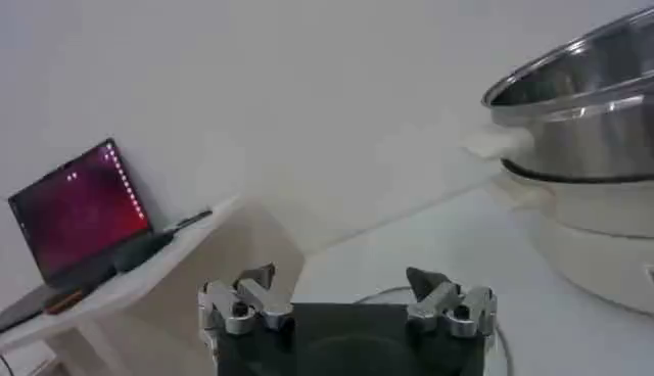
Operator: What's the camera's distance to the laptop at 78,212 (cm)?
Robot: That's 88.4 cm.
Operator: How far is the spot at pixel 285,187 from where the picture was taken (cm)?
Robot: Approximately 79.1 cm.
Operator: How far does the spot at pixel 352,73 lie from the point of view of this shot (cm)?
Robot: Approximately 68.0 cm.
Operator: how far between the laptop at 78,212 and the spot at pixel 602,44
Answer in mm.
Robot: Just about 1126 mm.
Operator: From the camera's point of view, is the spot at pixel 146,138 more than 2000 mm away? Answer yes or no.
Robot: No
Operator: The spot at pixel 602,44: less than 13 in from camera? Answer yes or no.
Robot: No
